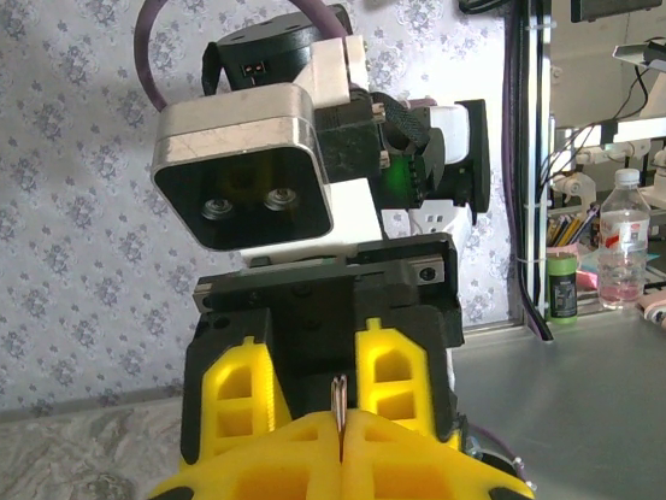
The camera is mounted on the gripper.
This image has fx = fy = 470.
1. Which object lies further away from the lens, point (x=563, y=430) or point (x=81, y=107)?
Point (x=81, y=107)
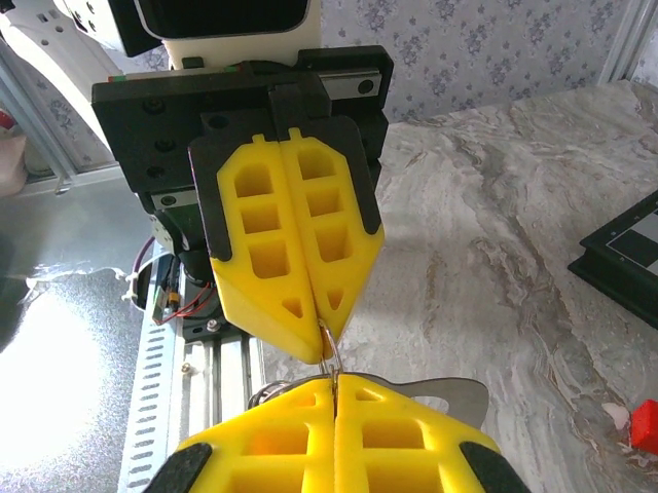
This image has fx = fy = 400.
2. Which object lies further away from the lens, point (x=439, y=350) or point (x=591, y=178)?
Point (x=591, y=178)
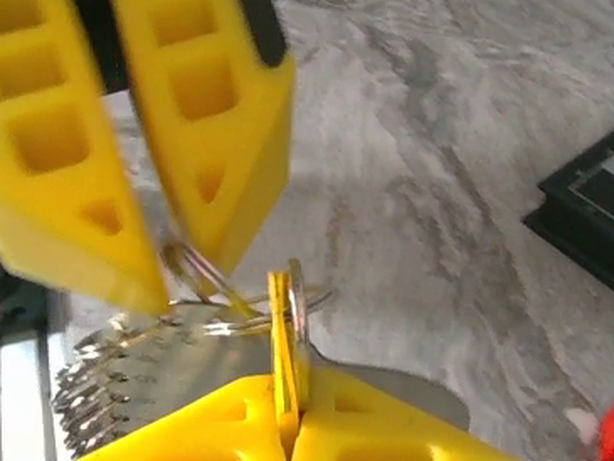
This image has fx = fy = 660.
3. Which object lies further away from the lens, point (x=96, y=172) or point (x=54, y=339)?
Point (x=54, y=339)
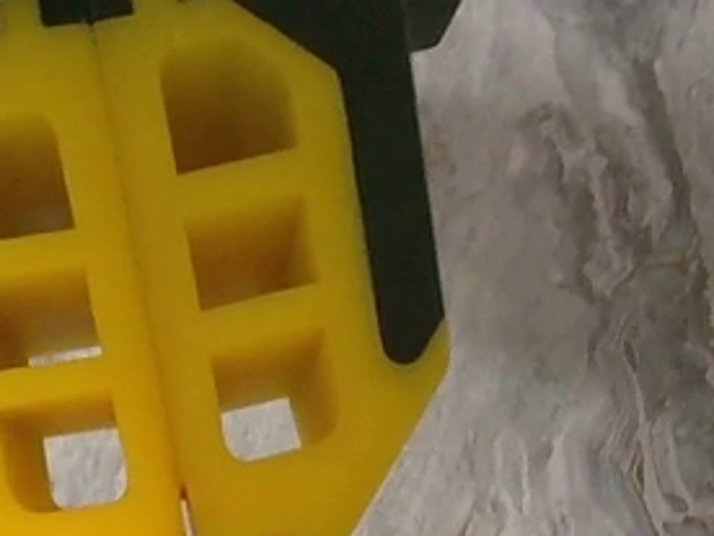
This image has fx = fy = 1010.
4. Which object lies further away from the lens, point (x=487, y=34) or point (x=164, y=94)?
Point (x=487, y=34)
